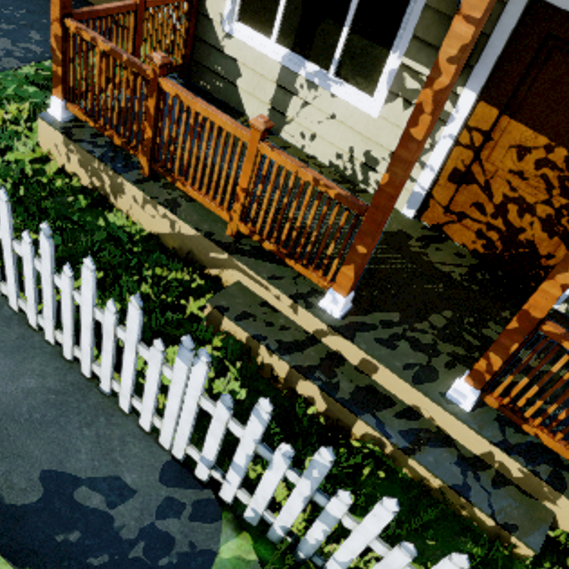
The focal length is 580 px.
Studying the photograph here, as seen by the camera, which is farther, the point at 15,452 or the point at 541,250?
the point at 541,250

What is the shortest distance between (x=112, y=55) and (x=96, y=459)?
10.8 ft

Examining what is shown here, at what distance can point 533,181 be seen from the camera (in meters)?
5.31

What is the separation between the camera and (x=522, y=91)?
505cm

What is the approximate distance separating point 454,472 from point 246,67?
4.63 m

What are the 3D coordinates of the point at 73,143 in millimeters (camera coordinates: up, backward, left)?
(1293, -5486, 2002)

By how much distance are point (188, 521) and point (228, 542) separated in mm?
298

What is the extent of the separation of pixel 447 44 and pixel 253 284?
2320 mm

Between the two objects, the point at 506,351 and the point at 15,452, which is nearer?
the point at 15,452

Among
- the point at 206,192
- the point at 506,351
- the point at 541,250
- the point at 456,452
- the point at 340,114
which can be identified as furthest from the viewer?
the point at 340,114

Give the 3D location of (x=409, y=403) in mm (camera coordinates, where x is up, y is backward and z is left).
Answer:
(-943, -4449, -951)

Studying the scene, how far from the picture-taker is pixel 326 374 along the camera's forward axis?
4453 mm

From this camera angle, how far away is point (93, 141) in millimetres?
5529

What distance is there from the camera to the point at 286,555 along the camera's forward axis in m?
3.65

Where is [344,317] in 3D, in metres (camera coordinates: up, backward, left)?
(-0.29, -4.69, -0.47)

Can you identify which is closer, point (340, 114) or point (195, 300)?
point (195, 300)

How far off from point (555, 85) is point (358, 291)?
2.24 meters

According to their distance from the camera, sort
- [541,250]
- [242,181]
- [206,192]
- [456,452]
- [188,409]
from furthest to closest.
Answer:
[541,250]
[206,192]
[242,181]
[456,452]
[188,409]

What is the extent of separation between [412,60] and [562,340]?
2.92 meters

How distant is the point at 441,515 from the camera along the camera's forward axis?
13.3 ft

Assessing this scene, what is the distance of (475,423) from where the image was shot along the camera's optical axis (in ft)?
13.9

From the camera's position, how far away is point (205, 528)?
144 inches

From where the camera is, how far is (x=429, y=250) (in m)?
5.70
